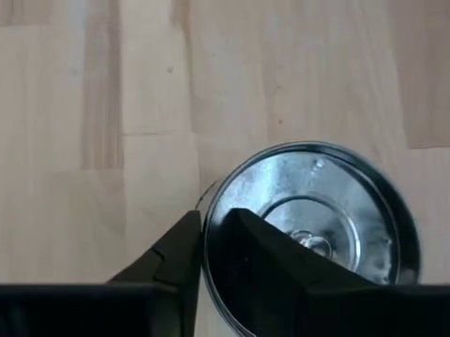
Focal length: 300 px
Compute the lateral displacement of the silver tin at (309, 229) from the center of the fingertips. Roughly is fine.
Just about 3 centimetres right.
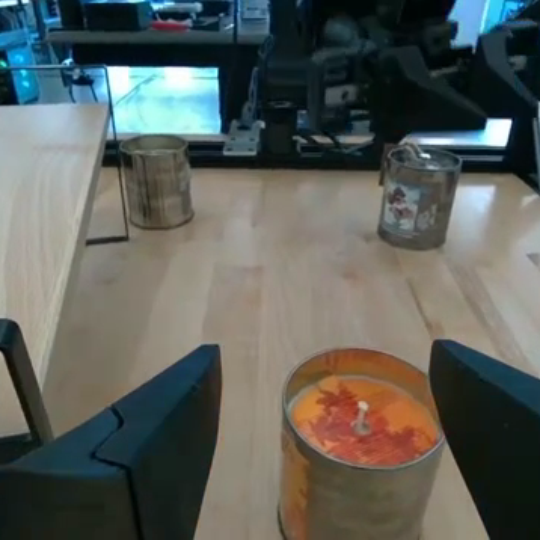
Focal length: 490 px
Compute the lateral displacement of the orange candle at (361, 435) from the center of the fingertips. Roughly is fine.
Just about 3 centimetres right.
